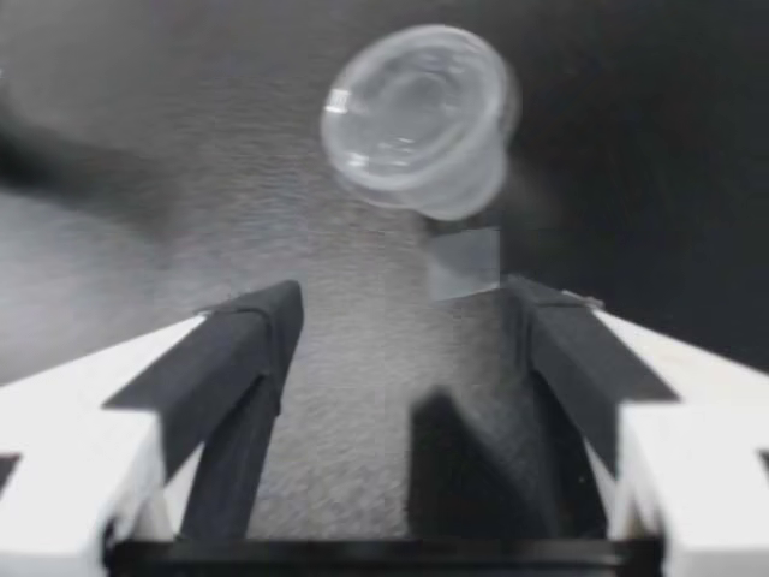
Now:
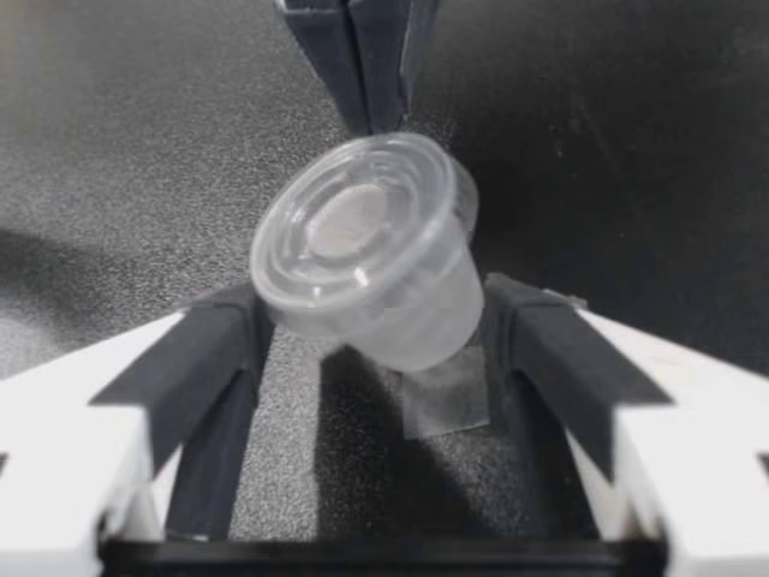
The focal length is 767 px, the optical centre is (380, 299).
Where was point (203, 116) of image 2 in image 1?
[267, 50]
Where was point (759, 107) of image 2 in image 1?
[727, 34]
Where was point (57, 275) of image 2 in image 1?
[142, 182]
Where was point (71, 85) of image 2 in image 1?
[153, 28]
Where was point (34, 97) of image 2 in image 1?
[121, 38]
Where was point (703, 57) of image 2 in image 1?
out of view
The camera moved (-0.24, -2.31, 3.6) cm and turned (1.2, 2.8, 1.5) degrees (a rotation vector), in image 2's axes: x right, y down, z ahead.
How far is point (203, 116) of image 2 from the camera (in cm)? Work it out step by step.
In image 1: (267, 50)
Lens distortion: small
Without the rotation = (267, 50) rotated by (-1.2, -2.8, -1.5) degrees = (223, 69)
Disparity in y = 69 − 116 = -47 px
Pixels from centre = 69 − 299 = -230 px
Depth = (focal length × move down − pixels from centre × move ahead) / disparity = (767 × (-2.31) − (-230) × 3.6) / (-47) = (-1771.77 − (-828)) / (-47) = -943.77 / (-47) = 20.1 cm
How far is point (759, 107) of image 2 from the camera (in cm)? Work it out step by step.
In image 1: (727, 34)
Lens distortion: small
Without the rotation = (727, 34) rotated by (-1.2, -2.8, -1.5) degrees = (674, 49)
Disparity in x = 674 − 759 = -85 px
Pixels from centre = 674 − 380 = 294 px
Depth = (focal length × move right − pixels from centre × move ahead) / disparity = (767 × (-0.24) − 294 × 3.6) / (-85) = (-184.08 − 1058.4) / (-85) = -1242.48 / (-85) = 14.6 cm
